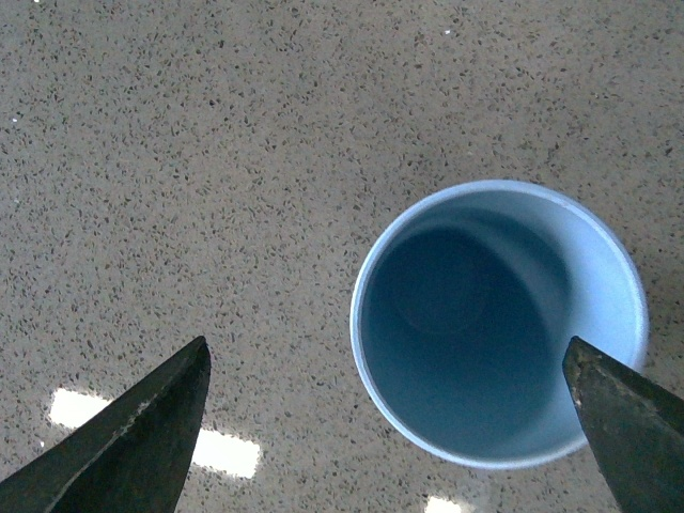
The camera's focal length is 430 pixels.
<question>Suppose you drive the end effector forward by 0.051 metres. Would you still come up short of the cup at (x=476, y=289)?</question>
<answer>yes</answer>
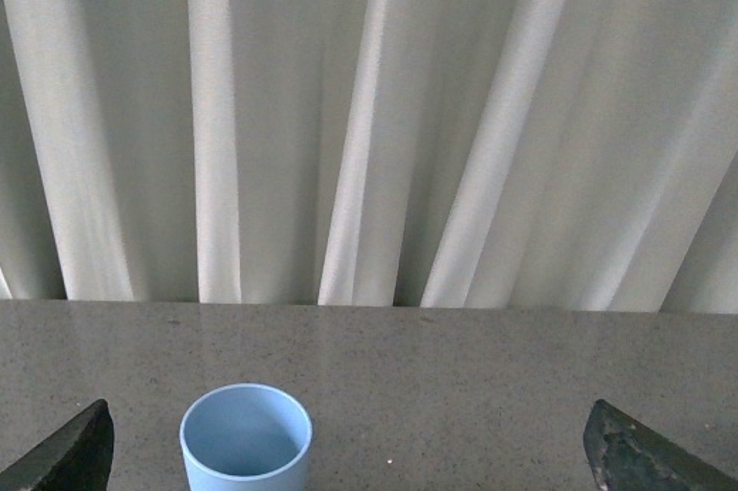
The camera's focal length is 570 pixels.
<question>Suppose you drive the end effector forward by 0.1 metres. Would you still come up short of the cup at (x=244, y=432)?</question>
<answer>yes</answer>
